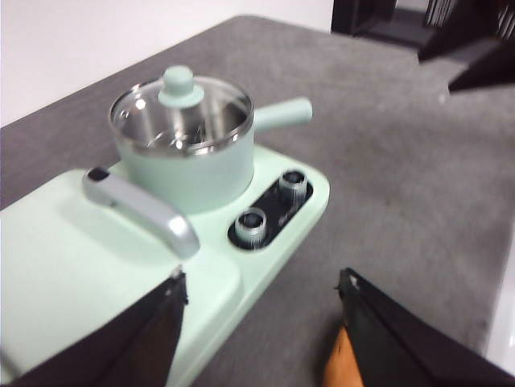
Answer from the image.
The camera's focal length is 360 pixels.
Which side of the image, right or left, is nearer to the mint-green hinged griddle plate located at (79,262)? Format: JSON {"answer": "left"}
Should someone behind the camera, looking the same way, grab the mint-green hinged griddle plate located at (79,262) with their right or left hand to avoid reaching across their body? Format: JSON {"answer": "left"}
